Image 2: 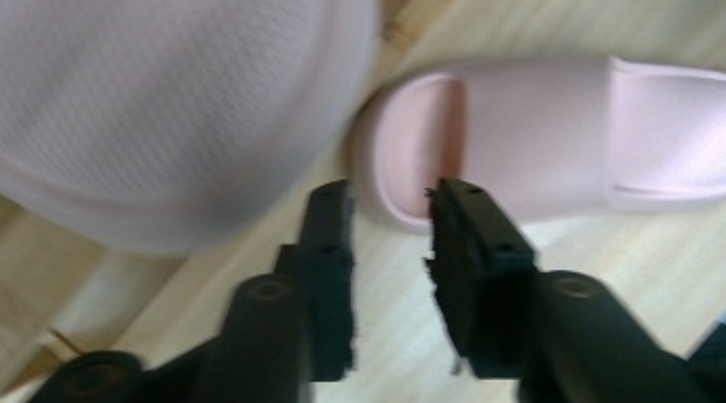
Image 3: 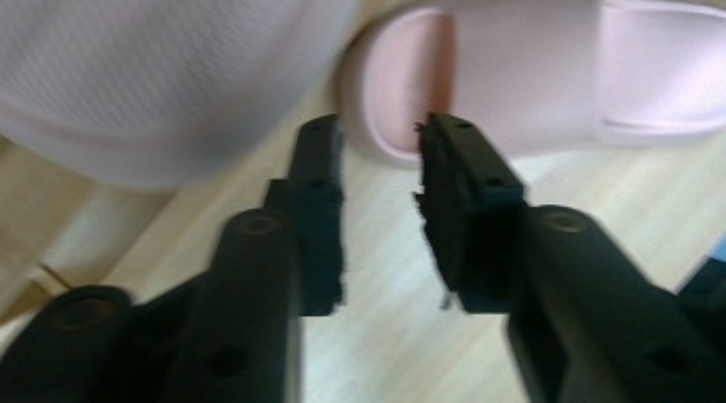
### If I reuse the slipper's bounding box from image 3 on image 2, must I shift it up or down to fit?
down

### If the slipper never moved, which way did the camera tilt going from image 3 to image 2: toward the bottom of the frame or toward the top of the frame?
toward the top of the frame

